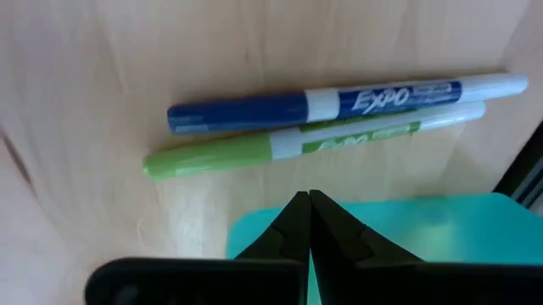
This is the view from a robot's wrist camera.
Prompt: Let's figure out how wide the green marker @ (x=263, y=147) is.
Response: 11 mm.

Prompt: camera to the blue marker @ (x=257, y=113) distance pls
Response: 92 mm.

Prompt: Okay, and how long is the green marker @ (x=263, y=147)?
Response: 139 mm.

